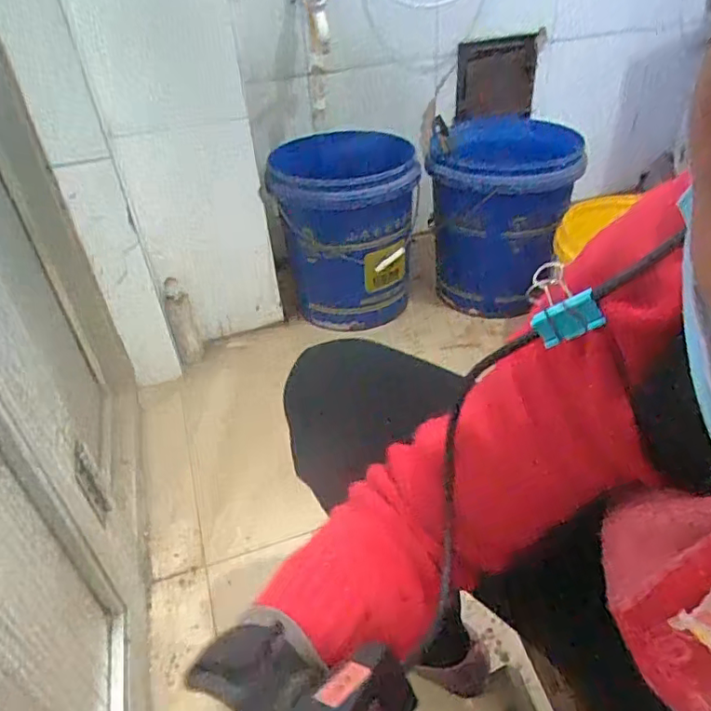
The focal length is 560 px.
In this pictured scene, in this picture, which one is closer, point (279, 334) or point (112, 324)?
point (112, 324)

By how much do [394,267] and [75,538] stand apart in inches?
31.81

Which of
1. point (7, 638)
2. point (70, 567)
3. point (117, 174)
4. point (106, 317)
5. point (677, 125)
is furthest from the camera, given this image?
point (677, 125)

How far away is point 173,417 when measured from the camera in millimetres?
1054

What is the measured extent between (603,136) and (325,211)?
1.105 meters

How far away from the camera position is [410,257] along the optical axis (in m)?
1.193

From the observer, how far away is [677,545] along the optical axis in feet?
0.734

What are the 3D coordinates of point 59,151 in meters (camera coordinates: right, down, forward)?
(-0.463, -0.319, 0.882)

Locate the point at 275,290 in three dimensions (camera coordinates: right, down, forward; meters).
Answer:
(-0.172, -0.140, 1.217)

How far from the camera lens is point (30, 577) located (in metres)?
0.461

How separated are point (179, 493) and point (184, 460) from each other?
7.2 centimetres

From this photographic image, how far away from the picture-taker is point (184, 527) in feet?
2.766

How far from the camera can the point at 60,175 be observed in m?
0.845

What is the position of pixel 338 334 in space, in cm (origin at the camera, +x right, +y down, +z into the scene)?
(-3.8, -4.7, 126.0)

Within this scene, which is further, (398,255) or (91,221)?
(398,255)

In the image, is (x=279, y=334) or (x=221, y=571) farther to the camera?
(x=279, y=334)

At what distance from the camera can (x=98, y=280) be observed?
978mm

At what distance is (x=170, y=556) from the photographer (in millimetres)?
812

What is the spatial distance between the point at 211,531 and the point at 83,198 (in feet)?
1.822

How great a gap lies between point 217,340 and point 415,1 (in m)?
0.991

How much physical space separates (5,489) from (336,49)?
1.084m

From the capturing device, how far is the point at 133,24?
595 mm

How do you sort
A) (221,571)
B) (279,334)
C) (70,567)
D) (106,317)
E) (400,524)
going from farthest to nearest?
(279,334), (106,317), (221,571), (70,567), (400,524)
